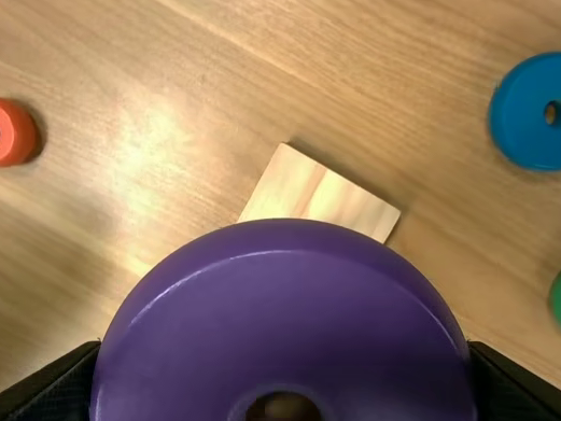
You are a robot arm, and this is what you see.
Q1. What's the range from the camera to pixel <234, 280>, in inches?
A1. 2.9

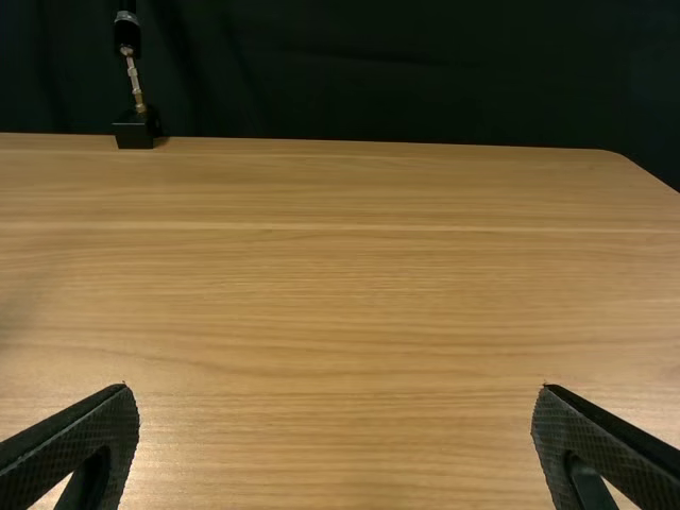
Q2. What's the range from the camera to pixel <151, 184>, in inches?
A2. 18.7

